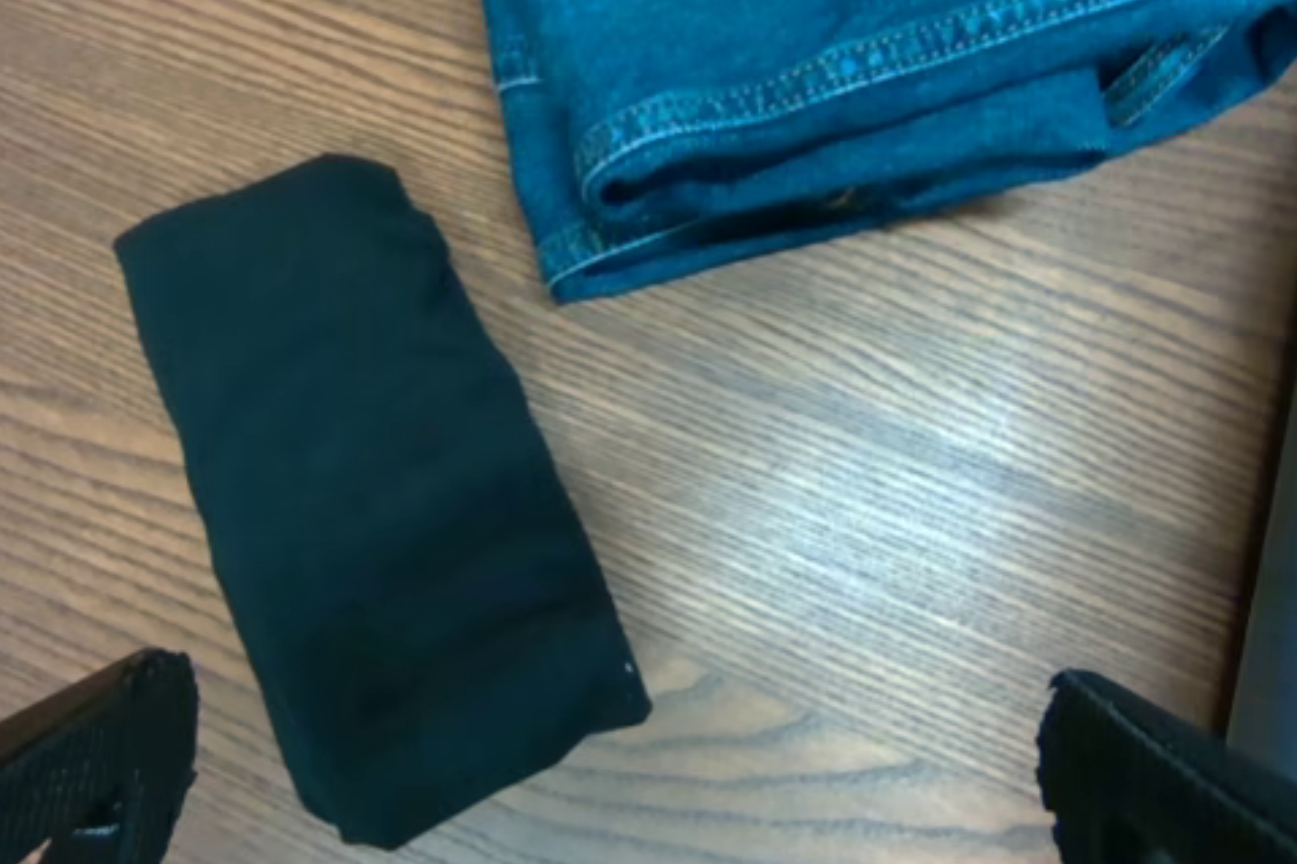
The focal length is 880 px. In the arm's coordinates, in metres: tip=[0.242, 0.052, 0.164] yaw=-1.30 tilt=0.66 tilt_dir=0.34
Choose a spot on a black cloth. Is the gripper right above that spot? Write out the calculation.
Black cloth: at (399, 543)
Where the gripper would land: (639, 622)
Gap right in the picture ~ -0.065 m
Gap up in the picture ~ 0.021 m
Picture right, in the arm's axes = (cos(yaw), sin(yaw)) = (cos(-1.30), sin(-1.30)) = (0.267, -0.964)
Picture up, in the arm's axes = (-sin(yaw), cos(yaw)) = (0.964, 0.267)
Move = gap right * picture right + gap up * picture up = -0.065 * (0.267, -0.964) + 0.021 * (0.964, 0.267) = (0.003, 0.068) m
Goal = tip + move = (0.242, 0.052) + (0.003, 0.068) = (0.245, 0.120) m
Length of the move = sqrt(0.003**2 + 0.068**2) = 0.068 m
Lined up (within 0.02 m)? 0.068 >= 0.02, so no
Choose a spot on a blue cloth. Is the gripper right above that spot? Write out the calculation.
Blue cloth: at (802, 69)
Where the gripper would land: (639, 622)
Gap right in the picture ~ 0.041 m
Gap up in the picture ~ 0.137 m
Picture right, in the arm's axes = (cos(yaw), sin(yaw)) = (cos(-1.30), sin(-1.30)) = (0.267, -0.964)
Picture up, in the arm's axes = (-sin(yaw), cos(yaw)) = (0.964, 0.267)
Move = gap right * picture right + gap up * picture up = 0.041 * (0.267, -0.964) + 0.137 * (0.964, 0.267) = (0.143, -0.003) m
Goal = tip + move = (0.242, 0.052) + (0.143, -0.003) = (0.385, 0.049) m
Length of the move = sqrt(0.143**2 + (-0.003)**2) = 0.143 m
Lined up (within 0.02 m)? 0.143 >= 0.02, so no
